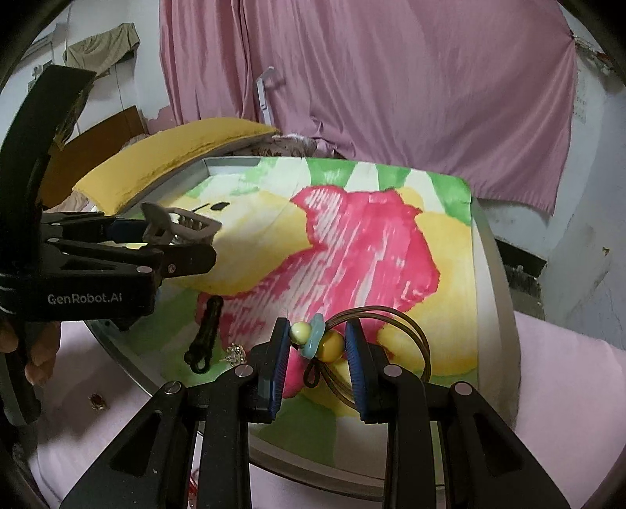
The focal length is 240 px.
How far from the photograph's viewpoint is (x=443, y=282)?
0.159 meters

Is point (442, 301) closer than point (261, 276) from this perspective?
Yes

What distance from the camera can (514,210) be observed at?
0.876 metres

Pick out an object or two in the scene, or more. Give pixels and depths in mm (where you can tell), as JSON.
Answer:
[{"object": "black clip", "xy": [205, 333], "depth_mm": 136}, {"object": "small brooch", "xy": [97, 399]}]

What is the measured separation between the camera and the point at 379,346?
0.092 m

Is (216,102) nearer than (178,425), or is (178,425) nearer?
(178,425)

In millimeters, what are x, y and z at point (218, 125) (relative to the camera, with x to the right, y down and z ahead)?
(-303, -436, 619)

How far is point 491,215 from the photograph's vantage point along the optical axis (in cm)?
97.3

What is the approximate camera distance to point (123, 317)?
0.234 feet

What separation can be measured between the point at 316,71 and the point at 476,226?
1135 mm

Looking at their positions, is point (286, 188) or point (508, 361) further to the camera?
point (286, 188)

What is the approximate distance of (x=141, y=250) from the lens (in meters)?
0.098

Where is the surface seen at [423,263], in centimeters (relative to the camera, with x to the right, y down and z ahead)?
(8.4, -0.1, 17.4)

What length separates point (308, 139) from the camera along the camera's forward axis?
35.35 inches

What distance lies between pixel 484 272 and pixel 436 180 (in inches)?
4.23

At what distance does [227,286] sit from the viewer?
16.6 cm

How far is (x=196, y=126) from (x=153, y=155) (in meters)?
0.223

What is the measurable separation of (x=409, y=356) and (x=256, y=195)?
0.220 meters
